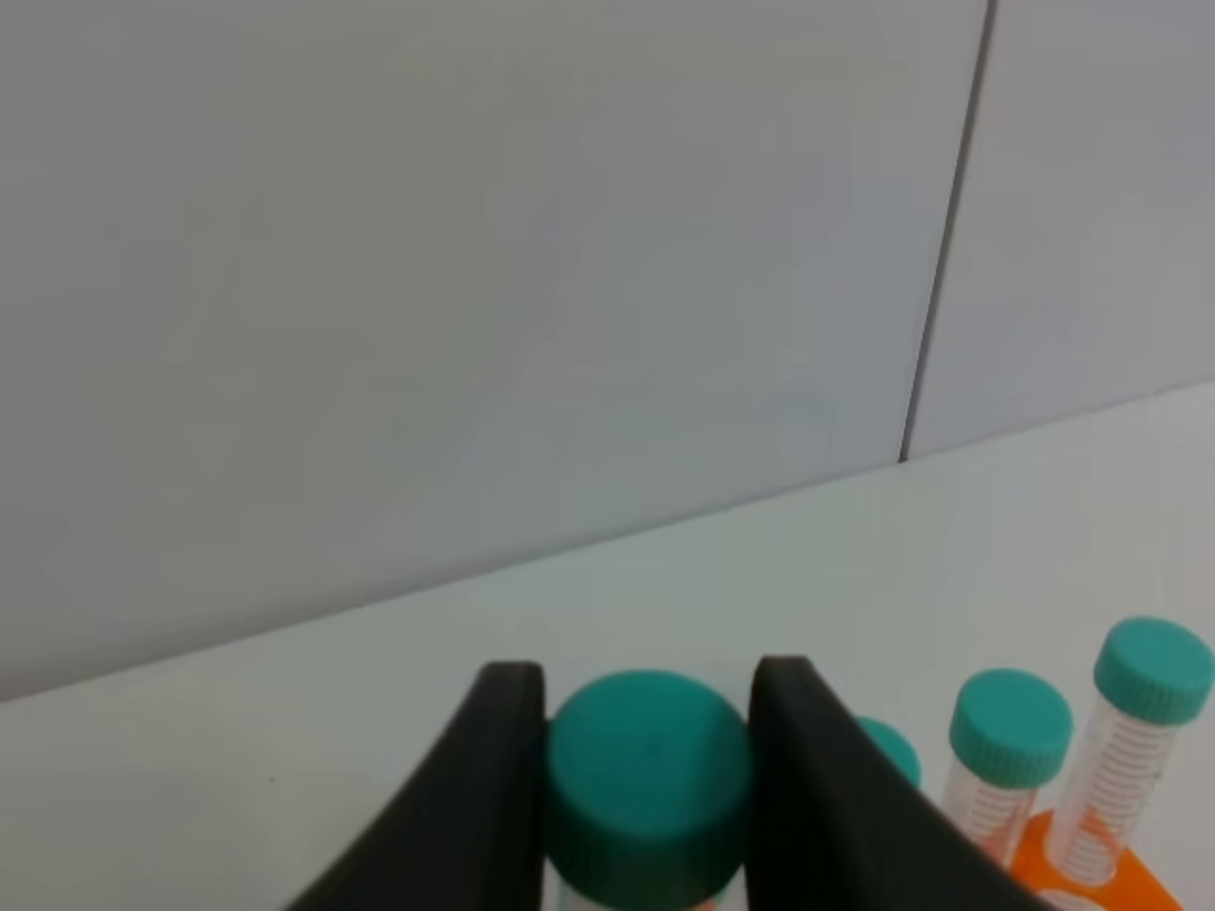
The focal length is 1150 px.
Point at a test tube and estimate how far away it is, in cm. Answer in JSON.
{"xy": [646, 799], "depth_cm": 10.2}
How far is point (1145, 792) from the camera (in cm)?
23.5
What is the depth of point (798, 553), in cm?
42.2
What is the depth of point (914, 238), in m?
0.42
